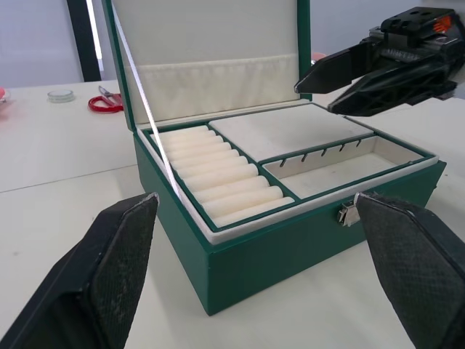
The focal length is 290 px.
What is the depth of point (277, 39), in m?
0.335
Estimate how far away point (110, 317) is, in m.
0.062
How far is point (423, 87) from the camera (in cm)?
19.0
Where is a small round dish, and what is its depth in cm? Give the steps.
Pixel: (60, 94)
Edge pixels: (48, 98), (73, 94)
Size in the image = √((73 − 48)² + (98 − 94)²) = 25 px
True size ≈ 4.2 cm
Depth = focal length × true size ÷ size in the image = 290 × 4.2 ÷ 25 = 48.7 cm
